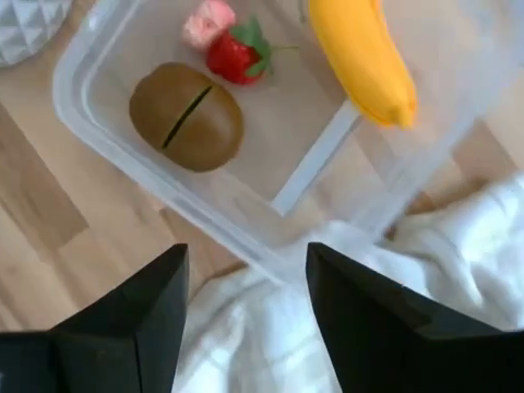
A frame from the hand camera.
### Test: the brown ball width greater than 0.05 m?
Yes.

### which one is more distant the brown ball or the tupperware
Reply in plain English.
The tupperware is deeper.

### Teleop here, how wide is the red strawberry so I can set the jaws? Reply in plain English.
0.035 m

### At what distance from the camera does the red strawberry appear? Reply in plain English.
Roughly 0.194 m.

